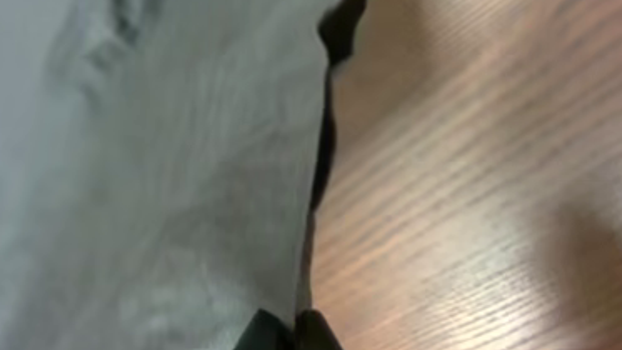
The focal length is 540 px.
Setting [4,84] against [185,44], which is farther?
[4,84]

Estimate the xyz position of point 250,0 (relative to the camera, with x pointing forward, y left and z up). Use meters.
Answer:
(0.302, 0.035, 0.100)

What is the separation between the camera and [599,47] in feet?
0.874

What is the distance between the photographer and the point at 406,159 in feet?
1.021

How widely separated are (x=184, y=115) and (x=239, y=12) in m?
0.077

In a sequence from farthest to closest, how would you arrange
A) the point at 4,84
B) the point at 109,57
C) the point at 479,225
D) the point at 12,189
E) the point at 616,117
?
the point at 12,189 > the point at 4,84 > the point at 109,57 > the point at 479,225 > the point at 616,117

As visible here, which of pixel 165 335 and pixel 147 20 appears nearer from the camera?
pixel 147 20

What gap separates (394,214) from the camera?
1.066 feet

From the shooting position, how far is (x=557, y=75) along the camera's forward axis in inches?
10.85

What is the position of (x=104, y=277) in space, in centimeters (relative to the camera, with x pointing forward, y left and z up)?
(40.6, 15.6, -7.7)

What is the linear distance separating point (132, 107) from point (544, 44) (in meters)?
0.248

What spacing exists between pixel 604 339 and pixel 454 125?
15.2 centimetres

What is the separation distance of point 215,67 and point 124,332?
0.733 feet

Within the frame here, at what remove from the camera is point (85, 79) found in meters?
0.351

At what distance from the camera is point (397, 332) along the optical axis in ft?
1.161

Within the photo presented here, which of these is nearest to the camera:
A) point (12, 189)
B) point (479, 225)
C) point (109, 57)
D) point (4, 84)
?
point (479, 225)

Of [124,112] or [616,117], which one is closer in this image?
[616,117]

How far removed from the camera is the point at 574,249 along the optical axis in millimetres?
306

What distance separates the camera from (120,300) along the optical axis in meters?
0.407

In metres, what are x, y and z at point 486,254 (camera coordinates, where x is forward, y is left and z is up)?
(0.320, -0.101, -0.045)

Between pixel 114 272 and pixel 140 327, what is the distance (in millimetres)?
46

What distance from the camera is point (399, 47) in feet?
0.949

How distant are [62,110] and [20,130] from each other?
0.141 feet
